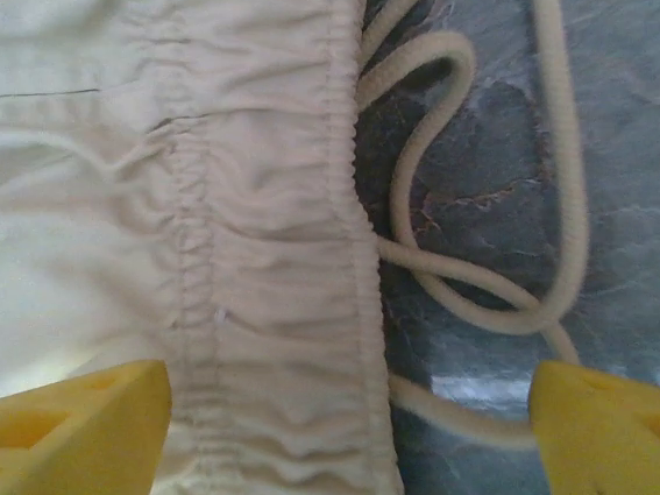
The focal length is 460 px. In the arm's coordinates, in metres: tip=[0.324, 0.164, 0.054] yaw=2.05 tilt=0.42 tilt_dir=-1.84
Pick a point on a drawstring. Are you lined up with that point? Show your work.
Drawstring: pixel (537, 315)
Going straight down, the gripper lands at: (361, 364)
Offset right in the image ≈ 0.039 m
Offset up in the image ≈ 0.003 m
Image right, in the arm's axes = (cos(yaw), sin(yaw)) = (cos(2.05), sin(2.05)) = (-0.461, 0.887)
Image up, in the arm's axes = (-sin(yaw), cos(yaw)) = (-0.887, -0.461)
Move = offset right * image right + offset up * image up = 0.039 * (-0.461, 0.887) + 0.003 * (-0.887, -0.461) = (-0.021, 0.033) m
Goal = tip + move = (0.324, 0.164) + (-0.021, 0.033) = (0.303, 0.197) m
Length of the move = sqrt((-0.021)^2 + 0.033^2) = 0.039 m
Lined up (within 0.02 m)? 0.039 >= 0.02, so no
